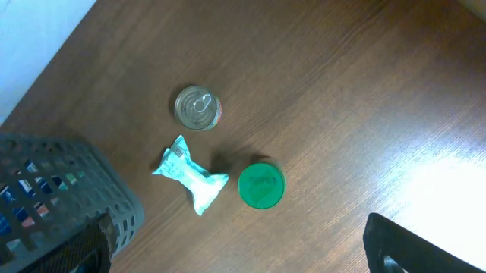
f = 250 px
With respect to the gripper tips, the lateral displacement of the green-lidded jar at (x=262, y=177) is 1.1 in right.
Counting only the direction the gripper points, the green-lidded jar at (x=262, y=177) is ahead of the jaw tips by 8.6 in.
